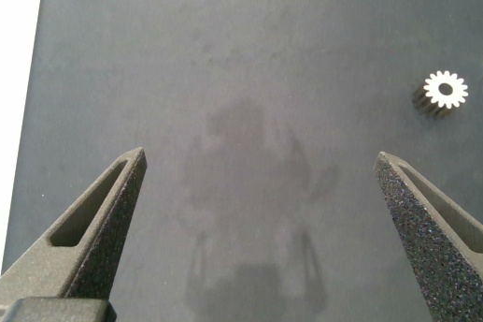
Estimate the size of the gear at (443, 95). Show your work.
Physical span ≈ 4.0 cm
Opposite edges: (425, 81), (457, 107)
Span in the image = √((457 - 425)² + (107 - 81)²) = 41 px
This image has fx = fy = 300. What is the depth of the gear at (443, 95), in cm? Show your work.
Depth = focal length × physical span / span in the image = 300 × 4.0 / 41 = 29.3 cm
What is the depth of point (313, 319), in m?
0.283
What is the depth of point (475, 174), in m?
0.310
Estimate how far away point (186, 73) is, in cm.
35.9
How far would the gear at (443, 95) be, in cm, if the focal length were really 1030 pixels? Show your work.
Depth = focal length × physical span / span in the image = 1030 × 4.0 / 41 = 100.5 cm
